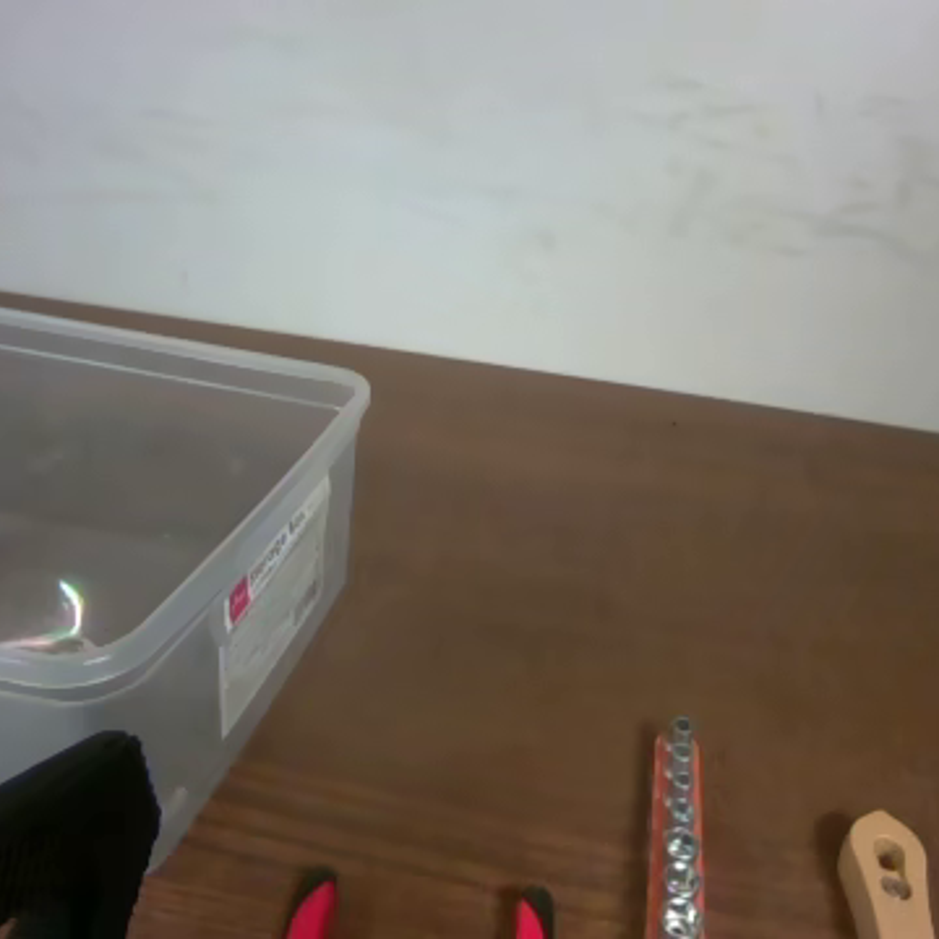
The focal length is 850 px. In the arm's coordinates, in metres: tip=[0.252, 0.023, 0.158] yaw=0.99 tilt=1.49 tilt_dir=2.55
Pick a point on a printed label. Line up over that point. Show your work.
Printed label: pixel (269, 598)
Spot straight below the gripper: below the image
Gap right in the image ≈ -0.084 m
Gap up in the image ≈ 0.155 m
Image right, in the arm's axes = (cos(yaw), sin(yaw)) = (cos(0.99), sin(0.99)) = (0.549, 0.836)
Image up, in the arm's axes = (-sin(yaw), cos(yaw)) = (-0.836, 0.549)
Move = gap right × image right + gap up × image up = -0.084 × (0.549, 0.836) + 0.155 × (-0.836, 0.549) = (-0.176, 0.015) m
Goal = tip + move = (0.252, 0.023) + (-0.176, 0.015) = (0.076, 0.038) m
Distance to move = √((-0.176)² + 0.015²) = 0.177 m
Lined up before moving (within 0.02 m)? 0.177 ≥ 0.02, so no
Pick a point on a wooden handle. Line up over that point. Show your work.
Wooden handle: pixel (885, 862)
Spot straight below the gripper: below the image
Gap right in the image ≈ 0.129 m
Gap up in the image ≈ 0.117 m
Image right, in the arm's axes = (cos(yaw), sin(yaw)) = (cos(0.99), sin(0.99)) = (0.549, 0.836)
Image up, in the arm's axes = (-sin(yaw), cos(yaw)) = (-0.836, 0.549)
Move = gap right × image right + gap up × image up = 0.129 × (0.549, 0.836) + 0.117 × (-0.836, 0.549) = (-0.027, 0.172) m
Goal = tip + move = (0.252, 0.023) + (-0.027, 0.172) = (0.225, 0.195) m
Distance to move = √((-0.027)² + 0.172²) = 0.174 m
Lined up before moving (within 0.02 m)? 0.174 ≥ 0.02, so no
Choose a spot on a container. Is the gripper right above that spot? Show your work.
Container: pixel (37, 494)
Spot straight below the gripper: below the image
Gap right in the image ≈ -0.234 m
Gap up in the image ≈ 0.278 m
Image right, in the arm's axes = (cos(yaw), sin(yaw)) = (cos(0.99), sin(0.99)) = (0.549, 0.836)
Image up, in the arm's axes = (-sin(yaw), cos(yaw)) = (-0.836, 0.549)
Move = gap right × image right + gap up × image up = -0.234 × (0.549, 0.836) + 0.278 × (-0.836, 0.549) = (-0.361, -0.043) m
Goal = tip + move = (0.252, 0.023) + (-0.361, -0.043) = (-0.109, -0.020) m
Distance to move = √((-0.361)² + (-0.043)²) = 0.364 m
Lined up (within 0.02 m)? 0.364 ≥ 0.02, so no
